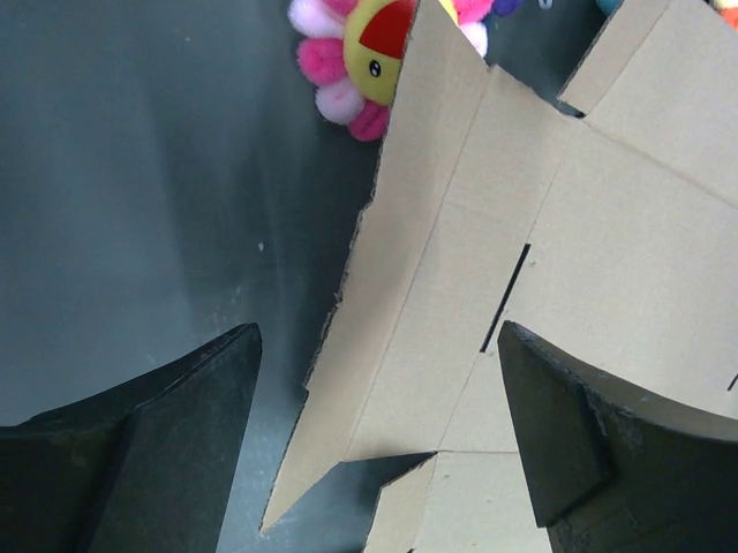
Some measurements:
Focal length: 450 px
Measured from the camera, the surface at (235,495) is 202 mm away.
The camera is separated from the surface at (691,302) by 290 mm.
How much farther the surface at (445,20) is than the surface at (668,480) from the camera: 67 mm.
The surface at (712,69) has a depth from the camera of 218 mm.
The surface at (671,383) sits 313 mm from the camera.
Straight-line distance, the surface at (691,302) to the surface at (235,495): 295 mm.
